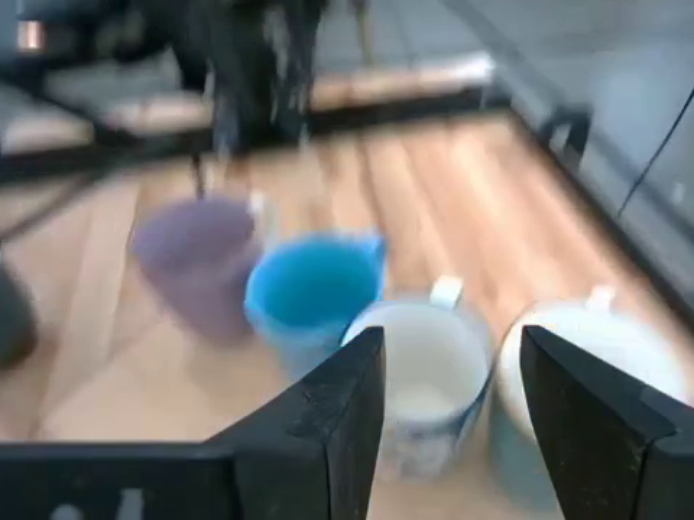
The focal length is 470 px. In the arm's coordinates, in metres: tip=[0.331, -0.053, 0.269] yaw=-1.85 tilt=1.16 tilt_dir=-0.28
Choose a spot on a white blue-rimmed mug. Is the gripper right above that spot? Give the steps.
White blue-rimmed mug: at (438, 338)
Where the gripper would land: below the image
Gap right in the image ≈ 0.004 m
Gap up in the image ≈ 0.102 m
Image right, in the arm's axes = (cos(yaw), sin(yaw)) = (cos(-1.85), sin(-1.85)) = (-0.276, -0.961)
Image up, in the arm's axes = (-sin(yaw), cos(yaw)) = (0.961, -0.276)
Move = gap right × image right + gap up × image up = 0.004 × (-0.276, -0.961) + 0.102 × (0.961, -0.276) = (0.097, -0.032) m
Goal = tip + move = (0.331, -0.053) + (0.097, -0.032) = (0.428, -0.085) m
Length of the move = √(0.097² + (-0.032)²) = 0.102 m
Lined up (within 0.02 m)? 0.102 ≥ 0.02, so no
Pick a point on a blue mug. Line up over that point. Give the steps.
Blue mug: at (317, 276)
Where the gripper would land: below the image
Gap right in the image ≈ -0.084 m
Gap up in the image ≈ 0.181 m
Image right, in the arm's axes = (cos(yaw), sin(yaw)) = (cos(-1.85), sin(-1.85)) = (-0.276, -0.961)
Image up, in the arm's axes = (-sin(yaw), cos(yaw)) = (0.961, -0.276)
Move = gap right × image right + gap up × image up = -0.084 × (-0.276, -0.961) + 0.181 × (0.961, -0.276) = (0.197, 0.031) m
Goal = tip + move = (0.331, -0.053) + (0.197, 0.031) = (0.528, -0.022) m
Length of the move = √(0.197² + 0.031²) = 0.199 m
Lined up before the move (within 0.02 m)? 0.199 ≥ 0.02, so no
